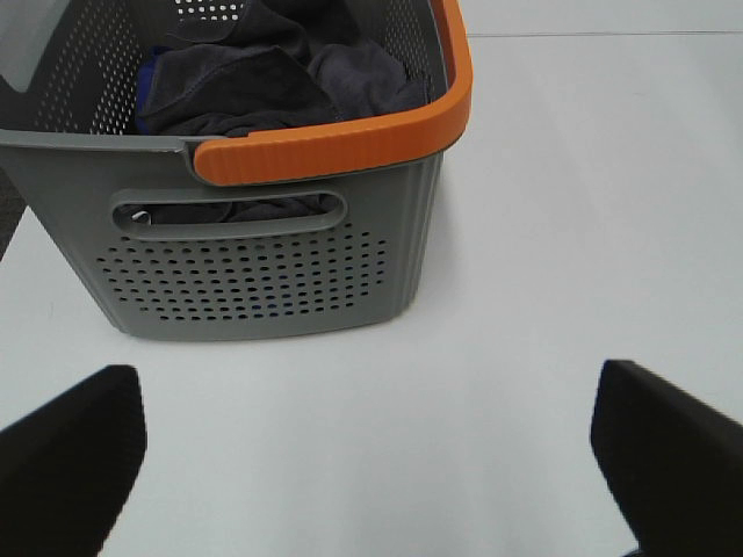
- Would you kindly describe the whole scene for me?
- A grey plastic laundry basket with small holes and an orange section on its rim stands at the upper left, holding dark, crumpled fabric with a bit of blue showing. It rests on a plain, pale surface that is mostly empty to the right. Two dark gripper fingers reach in from the lower left and lower right edges.
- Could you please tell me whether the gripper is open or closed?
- The gripper appears to be open, with its two dark fingers spread well apart.
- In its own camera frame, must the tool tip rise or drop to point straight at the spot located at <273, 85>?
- Up.
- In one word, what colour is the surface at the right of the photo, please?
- White
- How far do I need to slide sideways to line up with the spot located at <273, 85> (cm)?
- Left by 6.5 centimeters.
